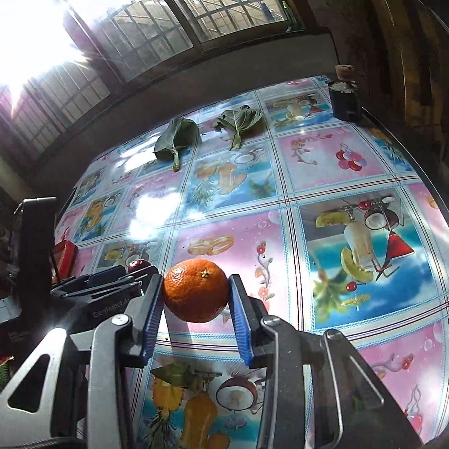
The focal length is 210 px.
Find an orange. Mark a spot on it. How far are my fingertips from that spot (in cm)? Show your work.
Where the fingertips would meet: pixel (196, 286), depth ~ 12.9 cm
Orange: pixel (196, 291), depth ~ 11.2 cm
Ahead = object depth - fingertip depth = 11.2 - 12.9 = -1.7 cm
Right of the fingertips ~ 0.0 cm
Down from the fingertips ~ -0.2 cm
Straight-line distance = sqrt(ahead**2 + right**2 + down**2) = sqrt((-1.7)**2 + 0.0**2 + (-0.2)**2) = 1.7 cm
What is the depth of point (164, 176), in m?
0.38
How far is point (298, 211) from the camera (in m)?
0.20
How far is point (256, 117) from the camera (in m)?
0.35
